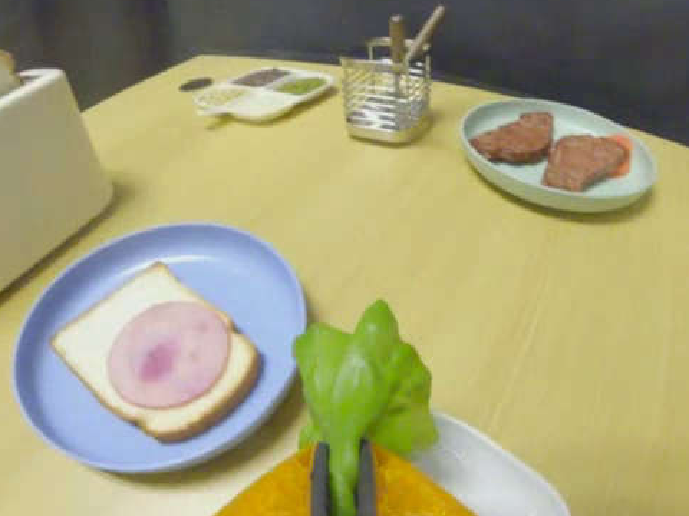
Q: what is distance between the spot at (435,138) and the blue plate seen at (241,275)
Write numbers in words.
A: twenty-nine centimetres
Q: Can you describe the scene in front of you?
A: I'm looking at a light wooden-looking table set with food, and my gripper is holding a green leafy vegetable. A blue plate with a slice of bread and a round pink slice of meat is on the left, next to a pale toaster. Further back are a divided dish, a metal wire holder and a pale green plate with two brown pieces of meat.
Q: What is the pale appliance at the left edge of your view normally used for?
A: It's normally used for toasting slices of bread.
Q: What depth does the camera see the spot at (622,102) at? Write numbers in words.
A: fifty-seven centimetres
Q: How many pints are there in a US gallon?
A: Eight pints.
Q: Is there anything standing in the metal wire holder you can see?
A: Yes, a couple of handles.
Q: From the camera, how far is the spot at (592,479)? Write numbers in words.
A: twenty-one centimetres
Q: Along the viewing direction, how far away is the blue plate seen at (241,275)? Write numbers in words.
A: thirty-three centimetres
